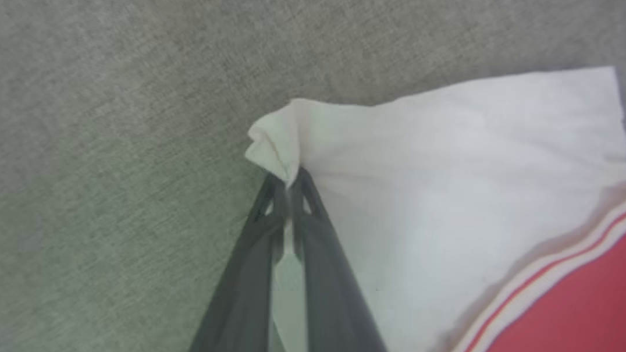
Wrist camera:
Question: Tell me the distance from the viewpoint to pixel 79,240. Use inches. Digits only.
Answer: 3.4

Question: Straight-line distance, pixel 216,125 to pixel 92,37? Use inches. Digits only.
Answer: 1.6

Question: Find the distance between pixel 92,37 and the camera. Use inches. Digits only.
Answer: 2.8

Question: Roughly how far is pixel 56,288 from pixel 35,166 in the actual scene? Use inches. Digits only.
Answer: 1.7

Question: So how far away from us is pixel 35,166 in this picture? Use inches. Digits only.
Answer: 3.0

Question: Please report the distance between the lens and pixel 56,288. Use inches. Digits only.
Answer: 3.5

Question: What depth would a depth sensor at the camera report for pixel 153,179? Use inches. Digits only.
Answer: 3.2

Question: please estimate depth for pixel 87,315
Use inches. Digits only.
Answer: 3.7

